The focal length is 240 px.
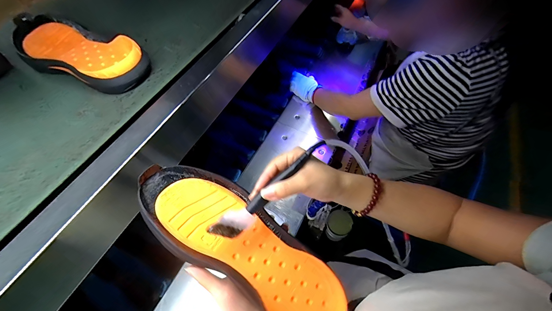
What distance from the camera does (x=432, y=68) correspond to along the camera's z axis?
489 millimetres

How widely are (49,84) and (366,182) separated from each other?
0.545 m

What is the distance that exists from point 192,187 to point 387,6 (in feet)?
3.886

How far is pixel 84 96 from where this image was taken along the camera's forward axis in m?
0.386

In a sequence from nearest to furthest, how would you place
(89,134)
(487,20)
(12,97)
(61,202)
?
(61,202), (89,134), (12,97), (487,20)

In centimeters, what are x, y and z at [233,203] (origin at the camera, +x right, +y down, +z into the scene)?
(-6.1, 7.0, 33.8)

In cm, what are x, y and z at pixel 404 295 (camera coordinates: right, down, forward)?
(13.1, 14.2, 24.0)

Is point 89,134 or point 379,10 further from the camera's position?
point 379,10

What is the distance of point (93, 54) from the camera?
399 millimetres

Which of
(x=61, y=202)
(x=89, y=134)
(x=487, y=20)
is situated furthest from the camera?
(x=487, y=20)

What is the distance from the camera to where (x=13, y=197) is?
0.296 meters

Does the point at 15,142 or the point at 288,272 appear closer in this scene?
the point at 288,272

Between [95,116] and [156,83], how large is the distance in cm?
10.4

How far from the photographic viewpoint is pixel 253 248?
0.317 m

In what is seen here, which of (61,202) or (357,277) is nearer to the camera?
(61,202)

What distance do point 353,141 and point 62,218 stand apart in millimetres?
928

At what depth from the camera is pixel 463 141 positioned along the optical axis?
2.044 ft

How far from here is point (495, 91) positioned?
1.698ft

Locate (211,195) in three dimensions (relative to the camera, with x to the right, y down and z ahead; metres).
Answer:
(-0.093, 0.057, 0.338)

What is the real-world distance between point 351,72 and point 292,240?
884 mm

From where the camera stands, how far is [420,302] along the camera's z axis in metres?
0.218

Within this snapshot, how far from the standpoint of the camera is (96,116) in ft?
1.187

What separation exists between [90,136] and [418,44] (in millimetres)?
806
